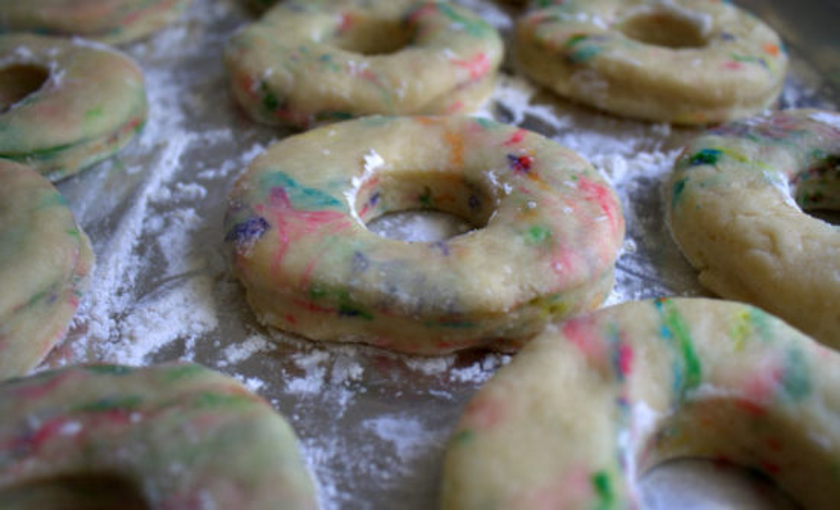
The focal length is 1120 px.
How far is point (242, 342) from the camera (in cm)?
21.3
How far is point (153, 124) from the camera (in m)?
0.27
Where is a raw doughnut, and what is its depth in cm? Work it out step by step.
Position in the image: (422, 281)
Edges: (226, 235), (623, 232)
Apparent size = sqrt((623 - 226)^2 + (235 - 232)^2) = 397 px
Physical size: about 7.5 cm
Distance = focal length * physical size / apparent size = 1120 * 7.5 / 397 = 21.2 cm
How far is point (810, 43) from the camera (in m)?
0.30
